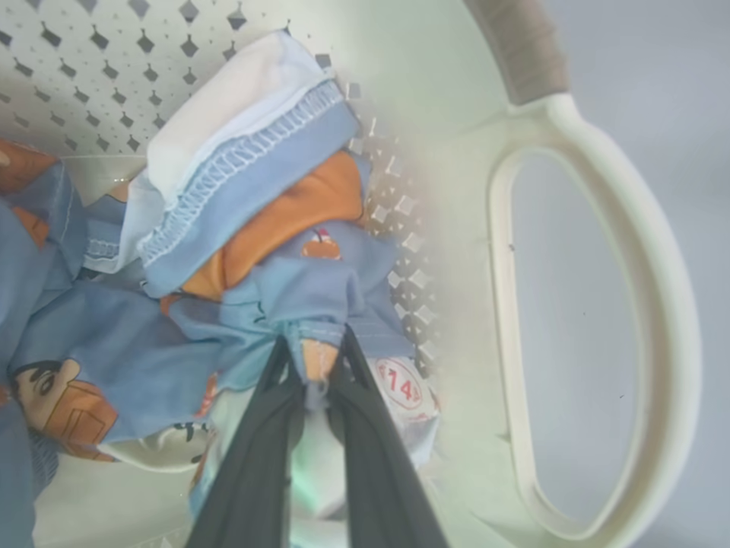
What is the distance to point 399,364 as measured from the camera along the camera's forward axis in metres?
0.116

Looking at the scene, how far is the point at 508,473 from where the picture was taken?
4.38 inches

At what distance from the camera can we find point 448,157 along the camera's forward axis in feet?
0.352

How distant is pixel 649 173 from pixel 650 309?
0.348m

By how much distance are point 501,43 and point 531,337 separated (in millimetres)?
241

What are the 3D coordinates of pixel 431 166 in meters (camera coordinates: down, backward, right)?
(-0.031, -0.112, 0.019)

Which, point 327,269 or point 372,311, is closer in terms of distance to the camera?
point 327,269

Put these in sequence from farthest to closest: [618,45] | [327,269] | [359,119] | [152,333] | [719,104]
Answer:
[719,104] → [618,45] → [152,333] → [359,119] → [327,269]

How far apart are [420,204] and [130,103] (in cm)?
10.7

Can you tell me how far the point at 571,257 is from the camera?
30.5 cm

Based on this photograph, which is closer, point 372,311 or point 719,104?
point 372,311

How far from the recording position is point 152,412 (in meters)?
0.139

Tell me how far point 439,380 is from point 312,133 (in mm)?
89

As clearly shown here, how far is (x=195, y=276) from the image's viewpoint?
0.333 ft

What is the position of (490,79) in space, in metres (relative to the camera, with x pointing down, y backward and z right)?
(-0.045, -0.092, 0.029)

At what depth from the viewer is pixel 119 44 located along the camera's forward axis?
0.101m

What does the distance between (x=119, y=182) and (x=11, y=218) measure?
0.208 feet

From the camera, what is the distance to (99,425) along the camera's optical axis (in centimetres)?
13.9

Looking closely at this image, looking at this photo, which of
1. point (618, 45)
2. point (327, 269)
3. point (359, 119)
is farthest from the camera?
point (618, 45)

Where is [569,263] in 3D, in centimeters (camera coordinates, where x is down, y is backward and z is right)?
(-0.7, -30.4, 15.8)

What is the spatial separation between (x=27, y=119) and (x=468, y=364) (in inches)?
6.75

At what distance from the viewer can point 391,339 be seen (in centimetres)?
11.7

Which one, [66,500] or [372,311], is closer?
[372,311]
